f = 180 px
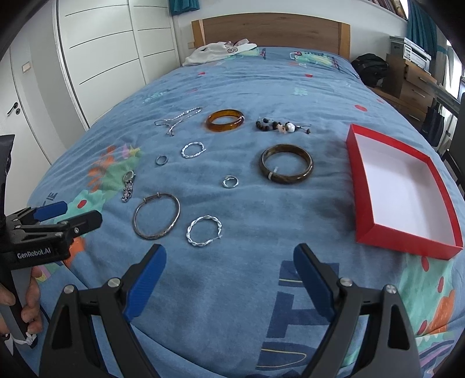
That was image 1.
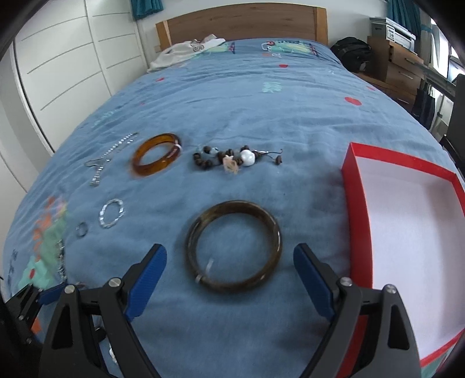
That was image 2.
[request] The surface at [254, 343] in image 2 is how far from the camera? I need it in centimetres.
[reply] 8.7 cm.
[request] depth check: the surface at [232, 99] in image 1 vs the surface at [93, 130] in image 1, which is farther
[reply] The surface at [93, 130] in image 1.
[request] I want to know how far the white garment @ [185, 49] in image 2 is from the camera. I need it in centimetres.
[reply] 93.7 cm.
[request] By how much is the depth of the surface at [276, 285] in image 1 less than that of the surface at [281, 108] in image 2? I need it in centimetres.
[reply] 12.9 cm.
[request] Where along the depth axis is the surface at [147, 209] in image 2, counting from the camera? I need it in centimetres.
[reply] 17.1 cm.
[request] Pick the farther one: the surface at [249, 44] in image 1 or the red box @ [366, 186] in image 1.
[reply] The surface at [249, 44] in image 1.
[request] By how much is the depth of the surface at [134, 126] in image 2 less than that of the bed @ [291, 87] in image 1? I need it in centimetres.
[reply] 16.8 cm.
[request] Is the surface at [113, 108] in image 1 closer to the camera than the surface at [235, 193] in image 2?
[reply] No.
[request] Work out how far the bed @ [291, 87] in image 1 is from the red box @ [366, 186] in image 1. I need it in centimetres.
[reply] 47.8 cm.
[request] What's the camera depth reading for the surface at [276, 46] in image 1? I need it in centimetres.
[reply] 115.3 cm.
